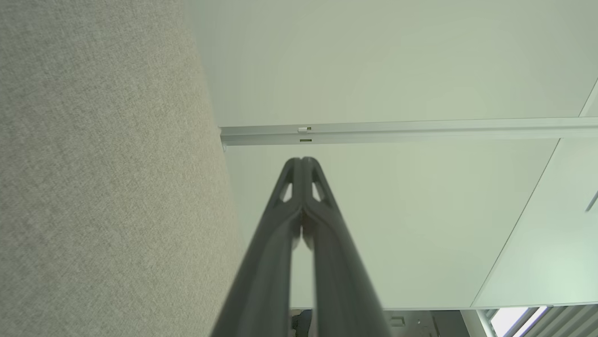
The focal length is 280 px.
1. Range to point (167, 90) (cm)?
About 25.1 centimetres
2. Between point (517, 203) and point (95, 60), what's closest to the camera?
Point (95, 60)
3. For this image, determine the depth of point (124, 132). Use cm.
About 19.0 centimetres
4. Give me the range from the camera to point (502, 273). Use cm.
About 103.9 centimetres
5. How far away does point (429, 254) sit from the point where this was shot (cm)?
About 99.9 centimetres
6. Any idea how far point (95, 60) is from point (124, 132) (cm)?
About 5.0 centimetres
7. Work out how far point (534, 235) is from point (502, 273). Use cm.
About 20.5 centimetres
